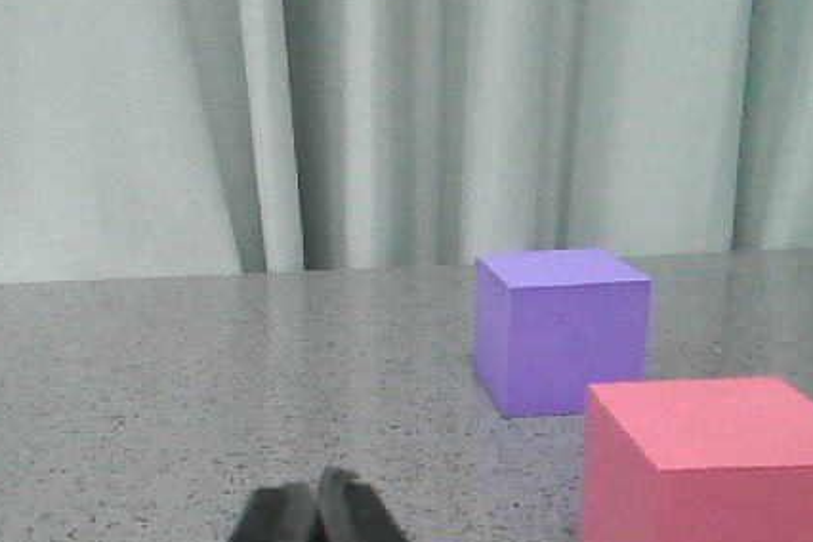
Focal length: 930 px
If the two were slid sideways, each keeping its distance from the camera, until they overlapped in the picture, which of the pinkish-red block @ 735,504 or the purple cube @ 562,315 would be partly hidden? the purple cube
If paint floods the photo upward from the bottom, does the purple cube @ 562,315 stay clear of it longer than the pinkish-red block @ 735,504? yes
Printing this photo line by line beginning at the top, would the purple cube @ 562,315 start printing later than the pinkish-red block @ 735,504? no
